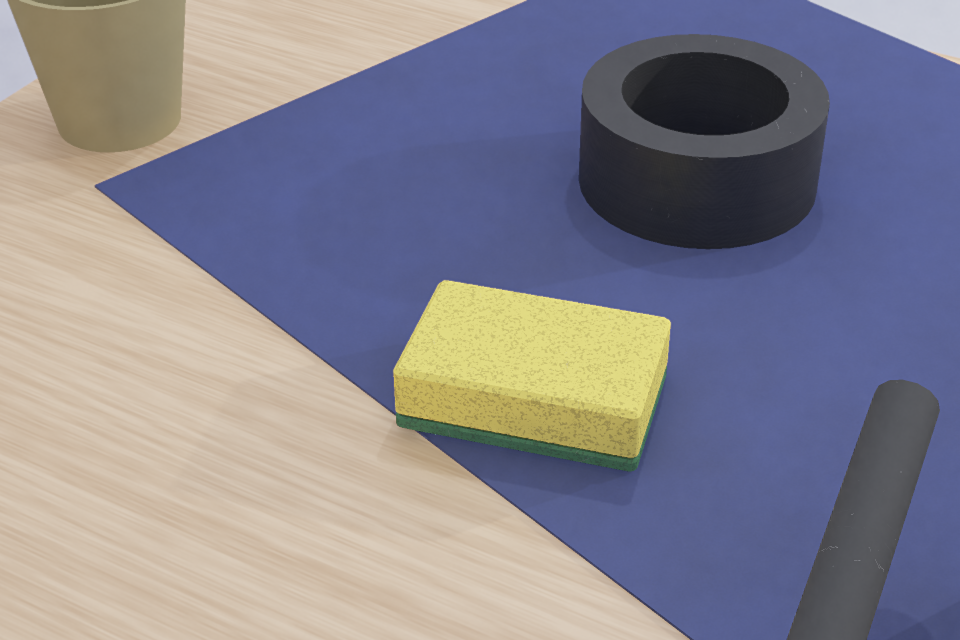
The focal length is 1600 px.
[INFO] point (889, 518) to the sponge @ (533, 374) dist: 6.1 inches
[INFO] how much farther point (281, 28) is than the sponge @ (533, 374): 11.2 inches
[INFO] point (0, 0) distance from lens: 118.0 inches
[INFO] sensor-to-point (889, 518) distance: 19.4 inches
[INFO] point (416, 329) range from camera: 24.5 inches
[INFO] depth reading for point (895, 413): 20.3 inches
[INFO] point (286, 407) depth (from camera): 24.9 inches
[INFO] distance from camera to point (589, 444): 23.5 inches
